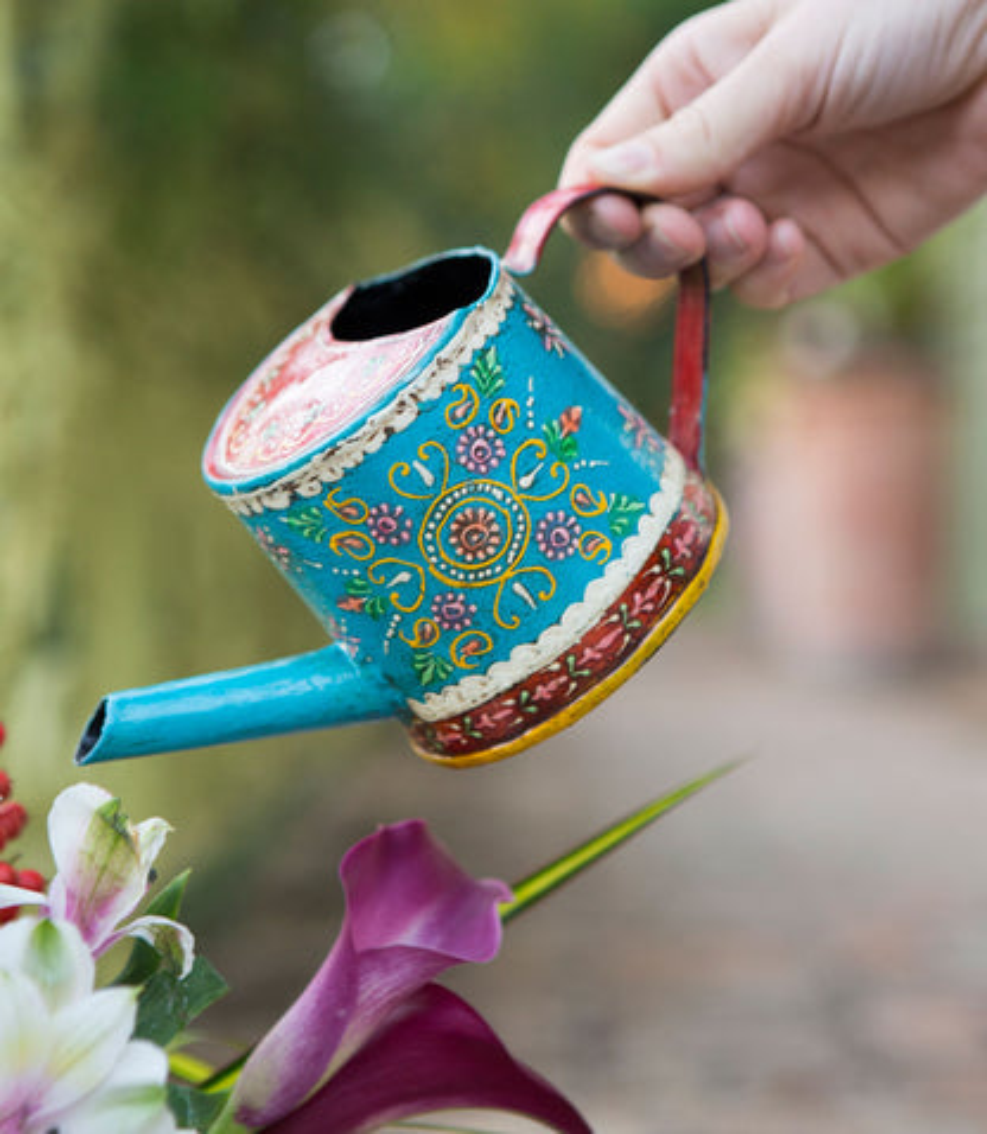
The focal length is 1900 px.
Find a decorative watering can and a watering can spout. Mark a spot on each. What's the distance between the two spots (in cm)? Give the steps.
Decorative watering can: pixel (451, 515), depth ≈ 44.4 cm
Watering can spout: pixel (238, 705), depth ≈ 45.9 cm
Offset in the image plane ≈ 6.9 cm
Depth offset = 45.9 − 44.4 = 1.5 cm
Distance = √(offset in the image plane² + depth offset²) = √(6.9² + 1.5²) = 7.1 cm
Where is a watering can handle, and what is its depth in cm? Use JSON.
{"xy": [684, 316], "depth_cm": 56.2}
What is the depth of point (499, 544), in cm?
45.1
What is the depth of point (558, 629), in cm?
46.3
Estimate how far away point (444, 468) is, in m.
0.440
